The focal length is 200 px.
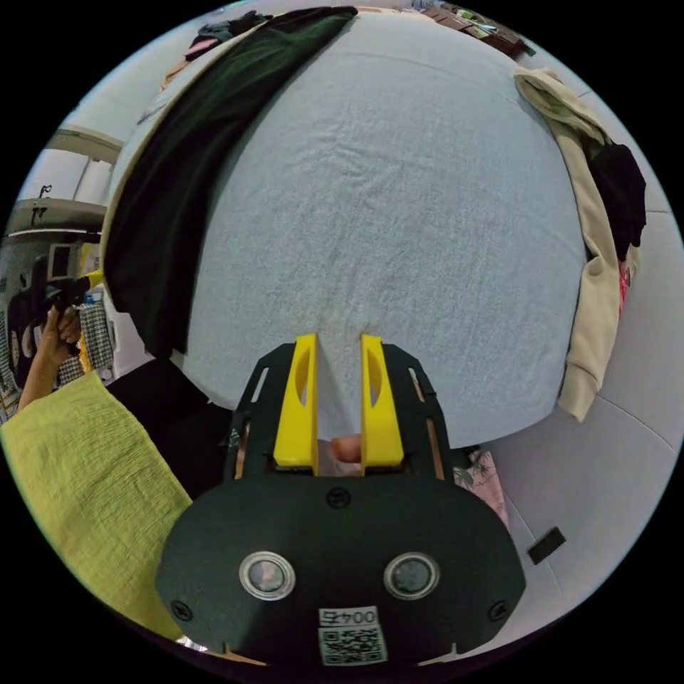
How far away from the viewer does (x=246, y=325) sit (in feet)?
0.763

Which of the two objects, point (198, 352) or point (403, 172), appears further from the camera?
point (198, 352)

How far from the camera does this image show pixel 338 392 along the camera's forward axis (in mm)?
248

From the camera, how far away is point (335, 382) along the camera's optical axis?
0.244 meters

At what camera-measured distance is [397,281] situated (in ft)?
0.695

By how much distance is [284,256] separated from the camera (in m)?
0.210

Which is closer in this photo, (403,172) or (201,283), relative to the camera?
(403,172)

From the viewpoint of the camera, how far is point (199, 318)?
0.770 feet

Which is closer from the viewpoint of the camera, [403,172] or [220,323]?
[403,172]

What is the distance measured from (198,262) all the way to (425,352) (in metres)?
0.323

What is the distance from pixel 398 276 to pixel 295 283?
0.118 m

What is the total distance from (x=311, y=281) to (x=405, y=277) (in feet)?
0.346

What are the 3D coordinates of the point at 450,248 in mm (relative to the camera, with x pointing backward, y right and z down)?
(-199, 127, -118)

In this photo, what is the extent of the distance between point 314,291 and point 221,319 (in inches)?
5.15

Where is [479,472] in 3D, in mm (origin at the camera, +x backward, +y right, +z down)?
(-724, 668, 607)

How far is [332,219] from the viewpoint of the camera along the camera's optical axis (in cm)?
19.7

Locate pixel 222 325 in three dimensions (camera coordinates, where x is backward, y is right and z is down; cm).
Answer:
(-23.4, -16.0, -2.9)

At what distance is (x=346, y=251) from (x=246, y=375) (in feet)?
0.667

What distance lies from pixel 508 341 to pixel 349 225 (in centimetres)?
26.0

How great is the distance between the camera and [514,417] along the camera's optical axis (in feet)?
0.835

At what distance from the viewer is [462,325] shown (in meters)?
0.221
